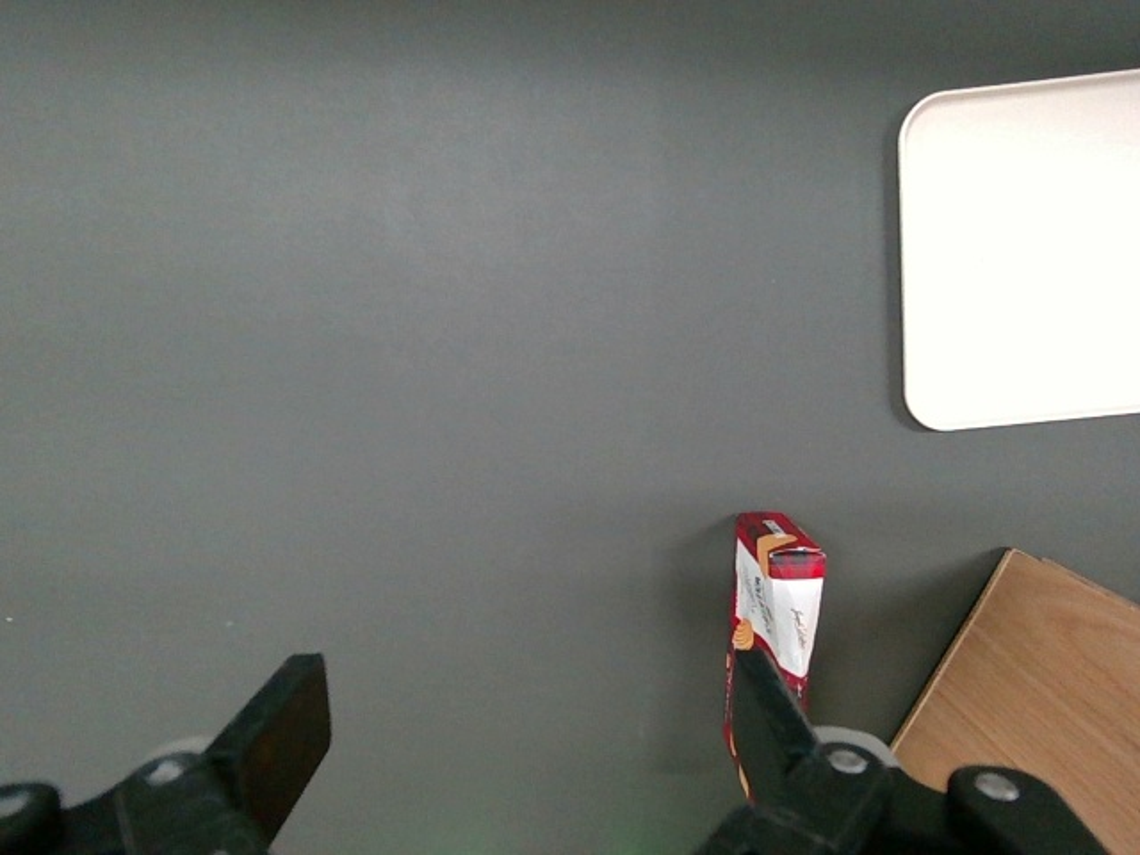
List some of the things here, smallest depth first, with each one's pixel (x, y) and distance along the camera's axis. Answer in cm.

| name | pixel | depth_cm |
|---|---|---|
| red snack box | [781, 570] | 49.9 |
| brown wooden box | [1041, 677] | 50.3 |
| white tray | [1019, 203] | 55.0 |

